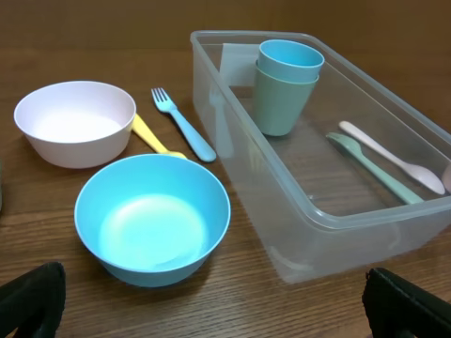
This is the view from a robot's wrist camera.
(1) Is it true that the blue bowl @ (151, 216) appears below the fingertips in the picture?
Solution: no
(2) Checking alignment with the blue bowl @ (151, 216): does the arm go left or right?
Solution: left
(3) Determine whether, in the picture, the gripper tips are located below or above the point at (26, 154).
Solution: below
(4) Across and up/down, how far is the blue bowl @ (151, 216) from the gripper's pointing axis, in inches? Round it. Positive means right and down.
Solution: [-2, 4]
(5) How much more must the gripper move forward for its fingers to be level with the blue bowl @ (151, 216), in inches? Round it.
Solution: 6
